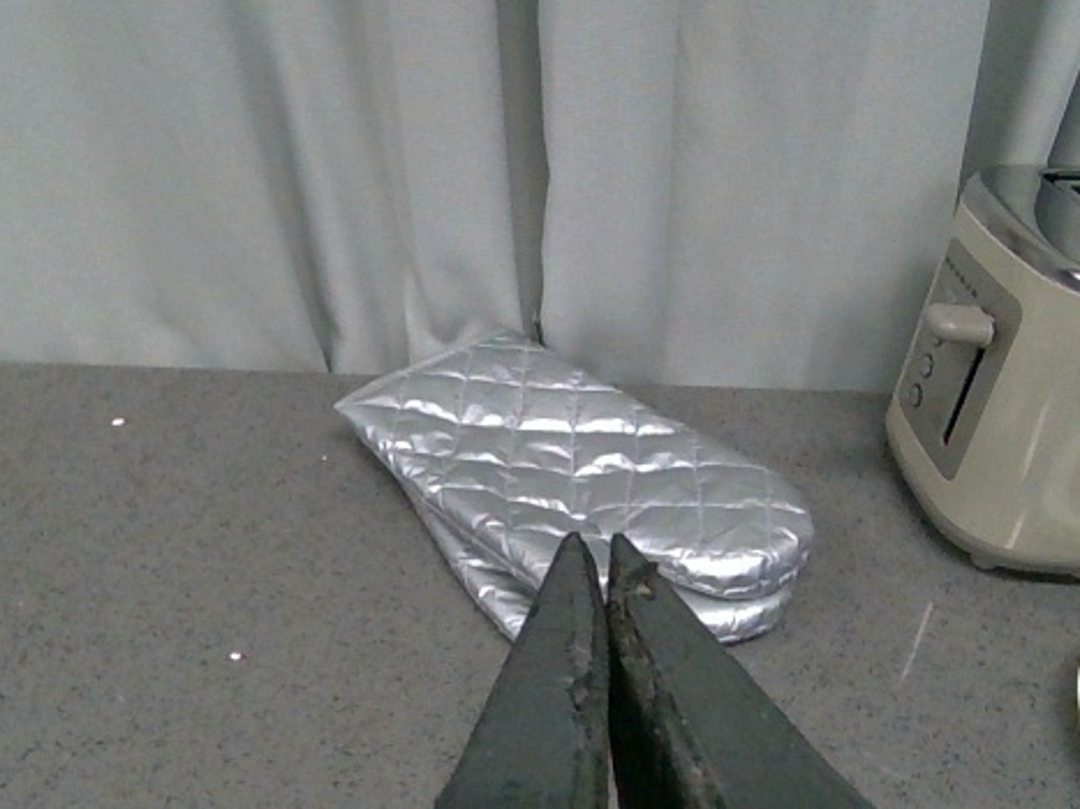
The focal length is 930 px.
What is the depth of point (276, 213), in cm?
60.8
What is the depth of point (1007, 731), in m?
0.43
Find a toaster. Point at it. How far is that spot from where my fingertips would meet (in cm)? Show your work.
Where the fingertips would meet: at (587, 562), depth ≈ 10.2 cm
Toaster: at (1062, 398), depth ≈ 44.4 cm
Forward = object depth - fingertip depth = 44.4 - 10.2 = 34.2 cm
Right of the fingertips ≈ 26.5 cm
Down from the fingertips ≈ -1.7 cm
Straight-line distance = sqrt(forward^2 + right^2 + down^2) = sqrt(34.2^2 + 26.5^2 + (-1.7)^2) = 43.3 cm
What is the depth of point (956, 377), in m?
0.50
